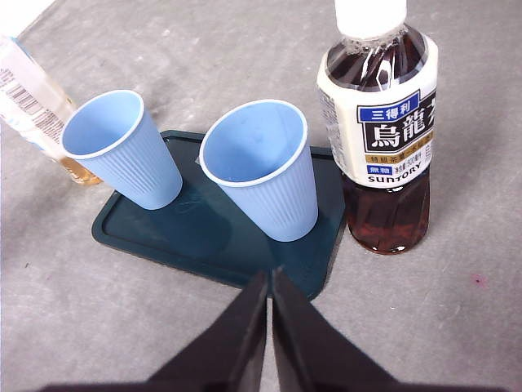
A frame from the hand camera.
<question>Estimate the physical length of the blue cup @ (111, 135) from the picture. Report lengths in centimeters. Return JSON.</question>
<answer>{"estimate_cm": 11.8}</answer>
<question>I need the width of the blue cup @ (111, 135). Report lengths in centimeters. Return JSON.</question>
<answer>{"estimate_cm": 6.8}</answer>
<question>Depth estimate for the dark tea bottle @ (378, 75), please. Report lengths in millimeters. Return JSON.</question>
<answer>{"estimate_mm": 174}</answer>
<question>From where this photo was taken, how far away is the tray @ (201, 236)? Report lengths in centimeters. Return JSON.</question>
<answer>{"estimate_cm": 36.4}</answer>
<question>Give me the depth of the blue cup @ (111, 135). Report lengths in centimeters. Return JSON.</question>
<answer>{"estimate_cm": 37.5}</answer>
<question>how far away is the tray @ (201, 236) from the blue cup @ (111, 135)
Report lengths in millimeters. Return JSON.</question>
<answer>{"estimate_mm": 139}</answer>
